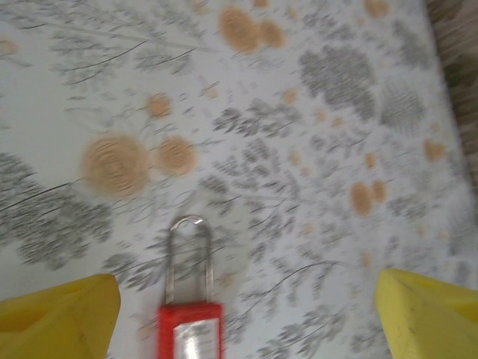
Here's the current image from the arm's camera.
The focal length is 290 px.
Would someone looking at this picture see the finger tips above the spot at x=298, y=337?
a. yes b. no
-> a
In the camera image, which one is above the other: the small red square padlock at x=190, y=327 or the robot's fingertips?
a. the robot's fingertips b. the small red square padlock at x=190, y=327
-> a
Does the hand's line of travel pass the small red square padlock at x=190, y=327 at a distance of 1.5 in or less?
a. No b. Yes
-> a
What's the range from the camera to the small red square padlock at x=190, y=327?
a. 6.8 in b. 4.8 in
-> a
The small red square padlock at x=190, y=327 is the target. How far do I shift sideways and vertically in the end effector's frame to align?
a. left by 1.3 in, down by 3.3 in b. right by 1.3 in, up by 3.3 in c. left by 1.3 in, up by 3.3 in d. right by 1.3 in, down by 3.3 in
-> a
